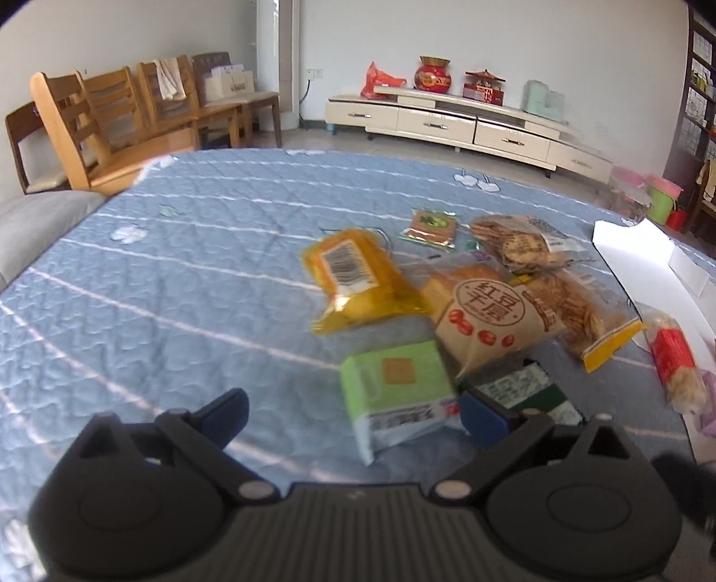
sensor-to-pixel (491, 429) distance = 10 cm
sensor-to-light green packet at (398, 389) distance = 16 cm
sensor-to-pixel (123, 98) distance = 117 cm
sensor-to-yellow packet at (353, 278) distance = 19 cm
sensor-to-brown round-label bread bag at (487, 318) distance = 18 cm
